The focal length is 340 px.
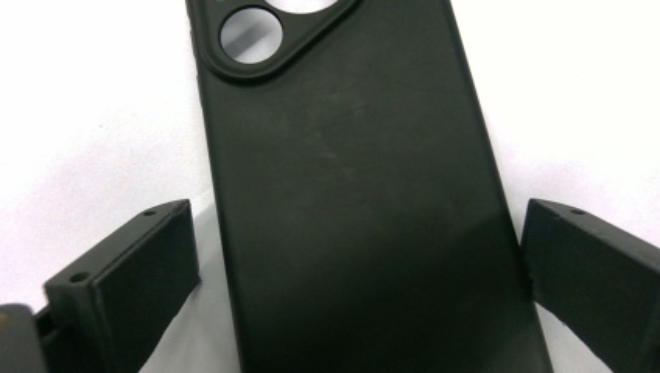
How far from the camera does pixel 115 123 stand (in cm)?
10.6

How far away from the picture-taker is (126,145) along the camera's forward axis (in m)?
0.105

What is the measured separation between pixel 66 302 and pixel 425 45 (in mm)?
105

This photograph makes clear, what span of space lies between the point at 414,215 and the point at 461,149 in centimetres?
2.3

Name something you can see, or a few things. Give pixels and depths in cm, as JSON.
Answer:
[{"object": "black phone case", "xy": [351, 193], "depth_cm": 9.4}]

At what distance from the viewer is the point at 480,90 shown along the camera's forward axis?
0.354 ft

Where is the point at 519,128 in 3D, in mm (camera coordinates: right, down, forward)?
(59, -18, 106)

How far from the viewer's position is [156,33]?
111 millimetres

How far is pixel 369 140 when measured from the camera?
0.316ft

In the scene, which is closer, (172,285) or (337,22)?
(172,285)

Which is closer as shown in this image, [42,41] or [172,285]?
[172,285]

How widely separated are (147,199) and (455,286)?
9.3cm

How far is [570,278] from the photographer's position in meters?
0.069

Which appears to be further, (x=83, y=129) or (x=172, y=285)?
(x=83, y=129)

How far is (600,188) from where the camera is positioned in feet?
0.336

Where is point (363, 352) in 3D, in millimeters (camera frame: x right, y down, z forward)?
(9, 42, 86)

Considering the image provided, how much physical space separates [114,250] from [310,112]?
5.9 centimetres

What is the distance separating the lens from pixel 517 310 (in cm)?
8.3
